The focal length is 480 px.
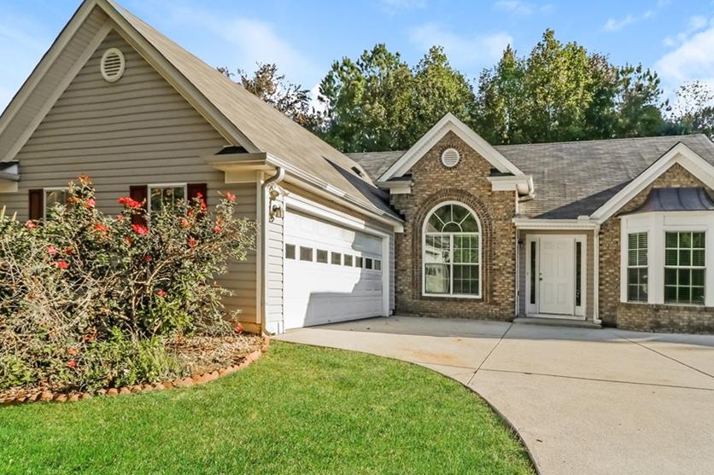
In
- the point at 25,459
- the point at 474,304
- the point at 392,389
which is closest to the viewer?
the point at 25,459

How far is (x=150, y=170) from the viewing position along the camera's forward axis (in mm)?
9553

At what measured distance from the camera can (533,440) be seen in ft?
13.1

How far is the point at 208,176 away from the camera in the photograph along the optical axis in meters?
9.11

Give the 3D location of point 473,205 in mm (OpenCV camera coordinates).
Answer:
(3261, -885, 13221)

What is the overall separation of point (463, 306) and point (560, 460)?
9.69 meters

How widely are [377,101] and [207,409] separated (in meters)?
27.2

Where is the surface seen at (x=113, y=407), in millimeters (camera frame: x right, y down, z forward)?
(-2304, 1609, 4747)

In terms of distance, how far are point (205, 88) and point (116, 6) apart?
7.95 ft

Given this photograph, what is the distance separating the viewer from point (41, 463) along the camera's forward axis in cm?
367

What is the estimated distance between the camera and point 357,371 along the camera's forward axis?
617 centimetres

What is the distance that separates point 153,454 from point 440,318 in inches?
403

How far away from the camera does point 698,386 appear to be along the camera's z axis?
5694 millimetres

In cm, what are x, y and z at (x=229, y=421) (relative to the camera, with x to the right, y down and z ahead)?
(-113, 164, 440)

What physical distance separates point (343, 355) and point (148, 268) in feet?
9.56

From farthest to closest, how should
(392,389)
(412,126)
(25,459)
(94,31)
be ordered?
(412,126) → (94,31) → (392,389) → (25,459)

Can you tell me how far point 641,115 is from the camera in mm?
26309

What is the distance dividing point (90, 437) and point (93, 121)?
783 cm

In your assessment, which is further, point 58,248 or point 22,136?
point 22,136

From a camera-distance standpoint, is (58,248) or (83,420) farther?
(58,248)

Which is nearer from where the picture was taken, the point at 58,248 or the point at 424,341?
the point at 58,248

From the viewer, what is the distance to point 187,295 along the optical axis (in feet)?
20.7

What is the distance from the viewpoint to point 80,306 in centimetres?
569
